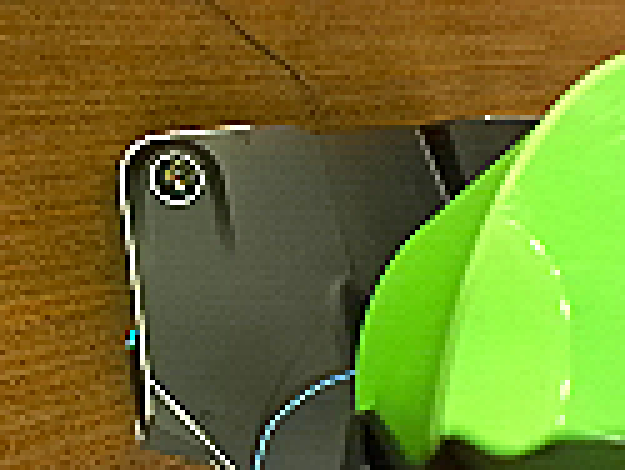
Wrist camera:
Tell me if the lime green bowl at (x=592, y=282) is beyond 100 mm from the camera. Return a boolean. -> true
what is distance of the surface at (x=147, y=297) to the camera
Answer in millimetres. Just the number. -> 429
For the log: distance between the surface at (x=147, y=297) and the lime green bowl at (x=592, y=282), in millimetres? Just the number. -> 368
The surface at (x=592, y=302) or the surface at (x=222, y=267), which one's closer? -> surface at (x=592, y=302)
